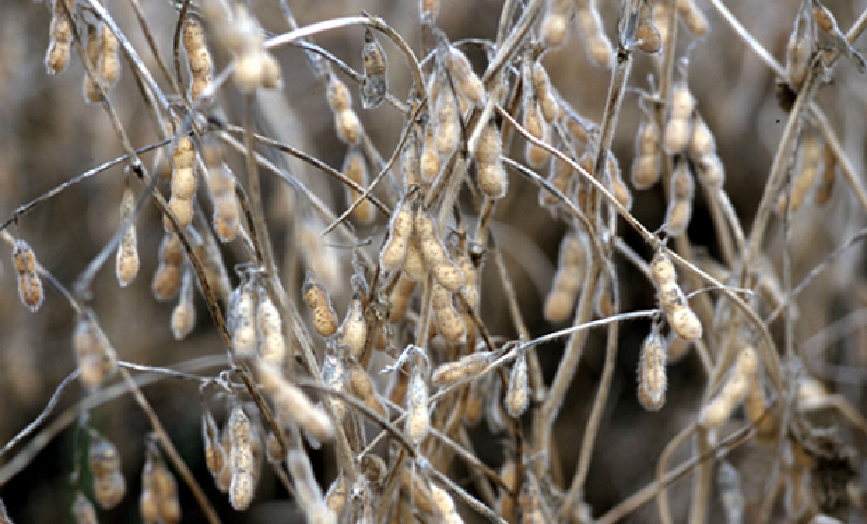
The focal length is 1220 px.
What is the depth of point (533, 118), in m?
0.554
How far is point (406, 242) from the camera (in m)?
0.521
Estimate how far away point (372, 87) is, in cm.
54.7
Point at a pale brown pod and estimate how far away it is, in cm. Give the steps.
Location: (241, 460)
Edges: (239, 405), (242, 510)
Span in the image = sqrt((242 - 239)**2 + (510 - 405)**2) = 105 px
True span ~ 4.6 cm
Distance = focal length * true span / span in the image = 1220 * 4.6 / 105 = 53.4 cm
